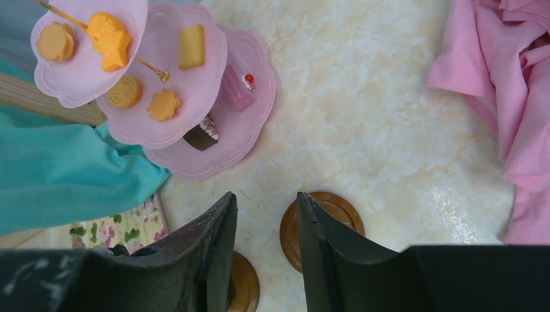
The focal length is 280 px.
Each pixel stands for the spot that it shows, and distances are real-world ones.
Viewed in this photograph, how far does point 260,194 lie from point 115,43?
253 millimetres

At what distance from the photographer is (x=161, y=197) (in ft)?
1.559

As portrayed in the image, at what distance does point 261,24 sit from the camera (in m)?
0.458

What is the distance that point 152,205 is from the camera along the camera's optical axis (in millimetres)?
474

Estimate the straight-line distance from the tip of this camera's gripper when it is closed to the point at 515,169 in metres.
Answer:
0.230

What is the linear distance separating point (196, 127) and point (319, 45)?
217 millimetres

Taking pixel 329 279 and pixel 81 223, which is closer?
pixel 329 279

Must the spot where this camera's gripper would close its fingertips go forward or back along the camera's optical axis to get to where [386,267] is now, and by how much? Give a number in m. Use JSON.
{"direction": "back", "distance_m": 0.107}

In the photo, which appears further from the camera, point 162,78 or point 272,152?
point 272,152

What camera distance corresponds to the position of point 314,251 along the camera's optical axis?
8.5 centimetres

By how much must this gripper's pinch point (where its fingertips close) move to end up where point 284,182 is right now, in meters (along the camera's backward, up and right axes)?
(-0.248, -0.015, 0.017)

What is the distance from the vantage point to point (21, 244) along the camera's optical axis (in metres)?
0.592

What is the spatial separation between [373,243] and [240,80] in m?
0.371

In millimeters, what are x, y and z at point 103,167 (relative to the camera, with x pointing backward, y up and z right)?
(-425, -15, -262)

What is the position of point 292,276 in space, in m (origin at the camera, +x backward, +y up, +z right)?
(-0.371, -0.157, 0.023)

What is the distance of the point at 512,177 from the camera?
9.81 inches

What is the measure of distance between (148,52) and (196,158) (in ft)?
0.546

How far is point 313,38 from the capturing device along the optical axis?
0.418m

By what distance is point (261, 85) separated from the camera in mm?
428

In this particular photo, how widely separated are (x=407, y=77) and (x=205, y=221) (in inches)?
13.62

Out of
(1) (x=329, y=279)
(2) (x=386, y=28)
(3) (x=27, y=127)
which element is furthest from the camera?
(3) (x=27, y=127)

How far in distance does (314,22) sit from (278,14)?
66mm

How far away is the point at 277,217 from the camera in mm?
392

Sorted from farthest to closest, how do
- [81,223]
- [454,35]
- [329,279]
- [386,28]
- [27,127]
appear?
[81,223], [27,127], [386,28], [454,35], [329,279]

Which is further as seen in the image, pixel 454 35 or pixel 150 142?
pixel 150 142

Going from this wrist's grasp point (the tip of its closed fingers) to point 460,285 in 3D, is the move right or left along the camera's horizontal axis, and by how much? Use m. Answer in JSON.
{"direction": "right", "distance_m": 0.025}

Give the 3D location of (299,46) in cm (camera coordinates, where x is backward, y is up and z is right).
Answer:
(-42.4, 16.8, 3.8)
